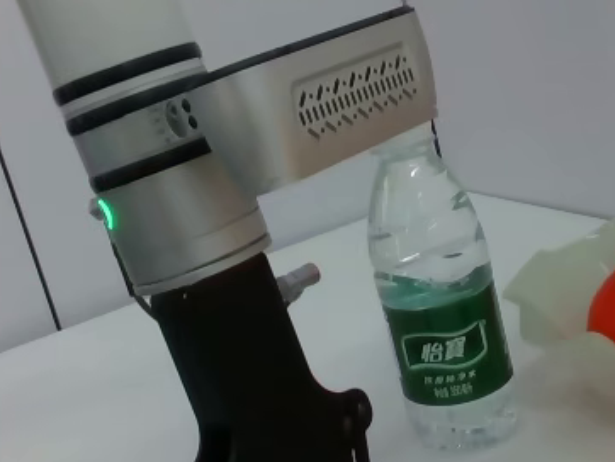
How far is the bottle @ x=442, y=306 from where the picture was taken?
49.8 centimetres
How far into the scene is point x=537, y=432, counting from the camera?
53.4 centimetres
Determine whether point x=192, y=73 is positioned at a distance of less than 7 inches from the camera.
no
